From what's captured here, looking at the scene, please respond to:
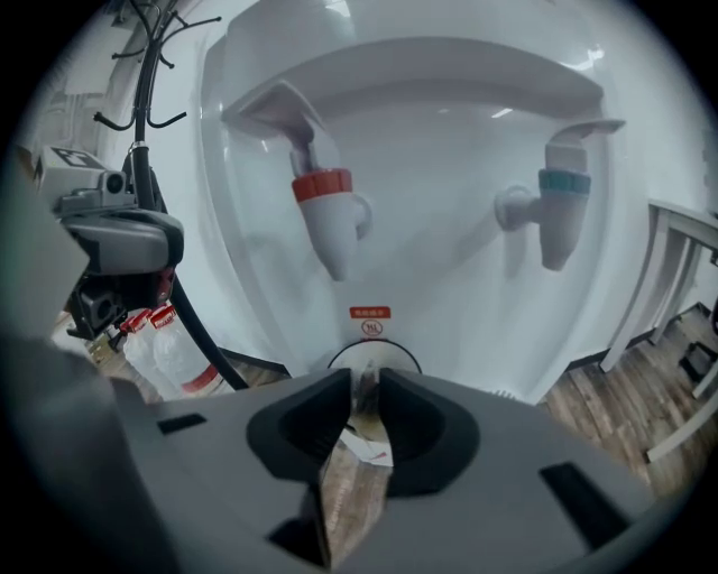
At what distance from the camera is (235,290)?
55.5cm

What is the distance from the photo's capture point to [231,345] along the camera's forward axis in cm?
76.7

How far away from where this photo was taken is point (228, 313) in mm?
634

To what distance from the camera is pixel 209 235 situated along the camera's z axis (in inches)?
18.72

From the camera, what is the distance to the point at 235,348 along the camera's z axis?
2.520 ft

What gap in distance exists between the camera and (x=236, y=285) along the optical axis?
0.540 m

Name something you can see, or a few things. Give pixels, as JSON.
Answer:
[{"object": "white table leg", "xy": [643, 299]}, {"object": "white water dispenser", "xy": [449, 280]}, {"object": "blue tap", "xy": [558, 209]}, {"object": "red tap", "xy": [327, 213]}]

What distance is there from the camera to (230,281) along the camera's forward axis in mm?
542

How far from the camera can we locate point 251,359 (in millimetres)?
751
